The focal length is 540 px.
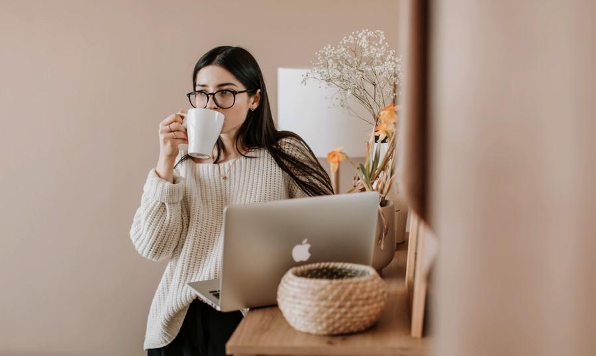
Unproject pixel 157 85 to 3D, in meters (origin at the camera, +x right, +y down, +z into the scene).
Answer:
(-0.61, -0.41, 2.37)

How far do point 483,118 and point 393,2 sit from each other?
207cm

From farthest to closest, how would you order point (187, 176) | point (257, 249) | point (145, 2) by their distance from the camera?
point (145, 2)
point (187, 176)
point (257, 249)

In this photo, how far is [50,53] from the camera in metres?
2.38

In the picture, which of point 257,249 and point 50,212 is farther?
point 50,212

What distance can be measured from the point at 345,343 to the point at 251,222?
0.24 meters

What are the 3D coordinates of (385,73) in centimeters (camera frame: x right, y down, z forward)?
(25, -30, 153)

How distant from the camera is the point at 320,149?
83.0 inches

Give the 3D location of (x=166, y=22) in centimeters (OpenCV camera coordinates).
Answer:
(-57, -67, 235)

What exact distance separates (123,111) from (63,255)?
2.30ft

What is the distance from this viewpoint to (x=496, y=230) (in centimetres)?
43

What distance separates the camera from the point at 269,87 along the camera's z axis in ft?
7.82

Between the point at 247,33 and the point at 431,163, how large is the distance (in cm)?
199

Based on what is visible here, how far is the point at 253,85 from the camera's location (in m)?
1.66

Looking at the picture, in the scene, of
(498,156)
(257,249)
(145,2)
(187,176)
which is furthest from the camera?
(145,2)

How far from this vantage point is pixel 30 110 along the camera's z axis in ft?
7.82

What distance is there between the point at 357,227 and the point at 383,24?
64.0 inches

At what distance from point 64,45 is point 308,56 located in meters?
1.07

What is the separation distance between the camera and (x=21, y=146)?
2387 millimetres

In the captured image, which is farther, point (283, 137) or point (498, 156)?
point (283, 137)

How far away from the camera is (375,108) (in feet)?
6.89

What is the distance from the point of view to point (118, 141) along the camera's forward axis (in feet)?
7.82
